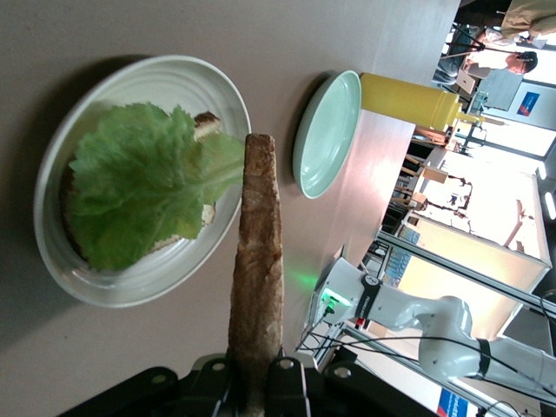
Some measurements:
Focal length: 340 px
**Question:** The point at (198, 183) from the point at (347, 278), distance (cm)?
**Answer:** Around 74.4 centimetres

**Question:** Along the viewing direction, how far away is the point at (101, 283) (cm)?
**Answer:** Around 25.1 centimetres

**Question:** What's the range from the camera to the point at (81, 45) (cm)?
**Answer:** Around 19.2 centimetres

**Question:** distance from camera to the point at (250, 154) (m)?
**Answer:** Around 0.169 metres

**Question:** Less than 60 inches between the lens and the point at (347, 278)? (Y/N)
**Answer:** Y

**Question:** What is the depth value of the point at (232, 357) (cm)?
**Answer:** Around 12.3 centimetres

